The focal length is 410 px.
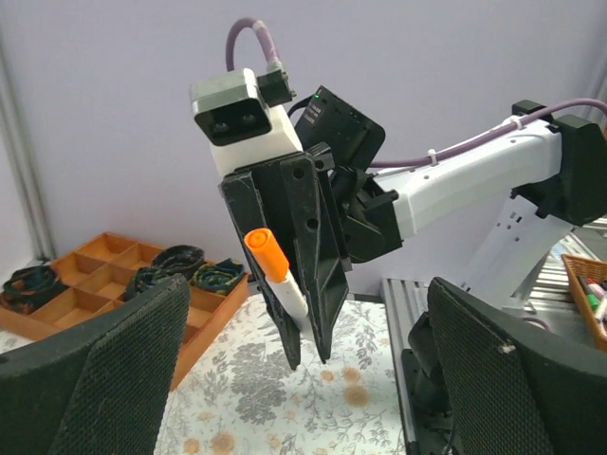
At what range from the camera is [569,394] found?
0.07 meters

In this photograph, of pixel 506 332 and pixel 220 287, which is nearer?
pixel 506 332

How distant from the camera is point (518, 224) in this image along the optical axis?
1.491 feet

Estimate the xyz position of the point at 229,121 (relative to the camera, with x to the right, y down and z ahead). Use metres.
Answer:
(-0.046, -0.066, 0.257)

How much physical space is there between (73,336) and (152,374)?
0.03 m

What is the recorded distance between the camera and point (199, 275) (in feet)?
2.48

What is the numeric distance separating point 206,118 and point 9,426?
0.21 m

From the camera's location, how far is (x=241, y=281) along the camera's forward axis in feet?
2.49

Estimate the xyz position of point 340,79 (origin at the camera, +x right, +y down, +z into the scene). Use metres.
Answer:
(0.063, -0.255, 0.701)

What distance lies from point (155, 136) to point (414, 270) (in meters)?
0.59

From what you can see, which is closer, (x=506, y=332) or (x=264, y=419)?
(x=506, y=332)

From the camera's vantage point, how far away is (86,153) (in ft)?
2.62

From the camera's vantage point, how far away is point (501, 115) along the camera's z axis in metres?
0.71

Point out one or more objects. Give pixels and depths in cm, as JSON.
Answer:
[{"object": "orange cap", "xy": [266, 254], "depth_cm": 18.3}]

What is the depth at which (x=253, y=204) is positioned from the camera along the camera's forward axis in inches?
10.31

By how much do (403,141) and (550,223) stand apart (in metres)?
0.36

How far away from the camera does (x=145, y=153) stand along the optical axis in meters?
0.79

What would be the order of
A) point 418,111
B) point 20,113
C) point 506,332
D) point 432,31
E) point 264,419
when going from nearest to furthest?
point 506,332 → point 264,419 → point 432,31 → point 418,111 → point 20,113
